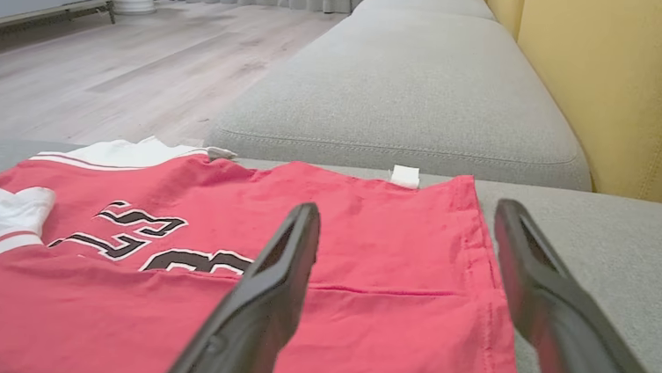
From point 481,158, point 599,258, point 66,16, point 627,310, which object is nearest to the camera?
point 627,310

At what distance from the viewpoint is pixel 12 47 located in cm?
239.5

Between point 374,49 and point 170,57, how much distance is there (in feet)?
5.36

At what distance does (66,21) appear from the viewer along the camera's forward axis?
2955 mm

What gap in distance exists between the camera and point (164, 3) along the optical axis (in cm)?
371.6

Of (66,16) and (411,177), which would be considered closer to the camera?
(411,177)

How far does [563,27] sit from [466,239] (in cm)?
75.7

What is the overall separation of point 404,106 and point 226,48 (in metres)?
2.00

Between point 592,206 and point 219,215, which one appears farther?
point 592,206

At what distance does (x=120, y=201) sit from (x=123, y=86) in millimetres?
1690

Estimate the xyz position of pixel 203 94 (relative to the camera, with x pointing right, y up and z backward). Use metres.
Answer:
(-0.485, 0.356, -1.761)

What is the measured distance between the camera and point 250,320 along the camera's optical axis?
0.08 metres

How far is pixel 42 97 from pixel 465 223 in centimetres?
185.3

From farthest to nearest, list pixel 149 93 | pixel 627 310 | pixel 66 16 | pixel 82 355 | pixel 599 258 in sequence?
pixel 66 16, pixel 149 93, pixel 599 258, pixel 627 310, pixel 82 355

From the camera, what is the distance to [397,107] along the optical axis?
622mm

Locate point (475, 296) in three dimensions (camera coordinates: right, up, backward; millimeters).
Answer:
(86, -67, -252)

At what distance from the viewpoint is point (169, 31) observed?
9.075 feet

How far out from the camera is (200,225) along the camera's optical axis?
0.33 meters

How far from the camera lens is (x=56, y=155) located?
16.79 inches

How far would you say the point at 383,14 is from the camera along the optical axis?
1272 mm

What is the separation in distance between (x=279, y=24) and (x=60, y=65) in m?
1.37

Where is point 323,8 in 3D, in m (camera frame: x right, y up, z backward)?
(-0.061, 1.453, -3.553)

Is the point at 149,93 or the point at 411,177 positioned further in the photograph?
the point at 149,93
